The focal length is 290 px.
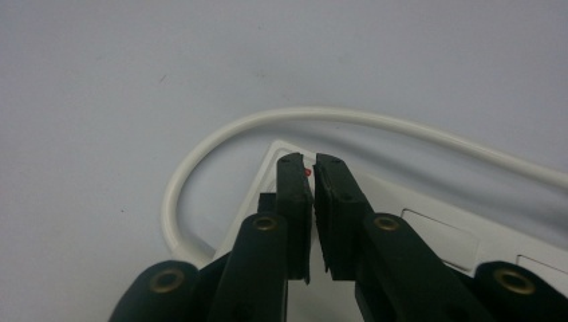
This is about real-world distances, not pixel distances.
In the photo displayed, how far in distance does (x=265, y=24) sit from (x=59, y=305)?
0.19 meters

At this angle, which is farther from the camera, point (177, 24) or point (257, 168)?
point (177, 24)

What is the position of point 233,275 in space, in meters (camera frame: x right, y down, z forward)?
(-0.010, 0.022, 0.056)

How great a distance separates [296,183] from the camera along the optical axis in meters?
0.09

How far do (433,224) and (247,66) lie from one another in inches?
5.11

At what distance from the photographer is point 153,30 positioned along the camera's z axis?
0.19m

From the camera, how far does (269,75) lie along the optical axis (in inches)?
6.74

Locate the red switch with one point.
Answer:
[307,173]

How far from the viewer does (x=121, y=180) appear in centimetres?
15.4

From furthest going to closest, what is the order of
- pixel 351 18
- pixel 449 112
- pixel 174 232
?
pixel 351 18 > pixel 449 112 > pixel 174 232

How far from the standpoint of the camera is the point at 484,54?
0.550 feet

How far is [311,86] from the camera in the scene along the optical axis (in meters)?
0.17

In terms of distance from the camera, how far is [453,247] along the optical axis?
10.8 centimetres

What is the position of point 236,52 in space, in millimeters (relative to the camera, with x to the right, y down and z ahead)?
(-29, -66, 178)

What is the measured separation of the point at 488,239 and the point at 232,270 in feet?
0.33

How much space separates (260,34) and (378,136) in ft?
0.32

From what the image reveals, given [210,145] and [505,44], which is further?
[505,44]

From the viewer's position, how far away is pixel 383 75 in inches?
6.56
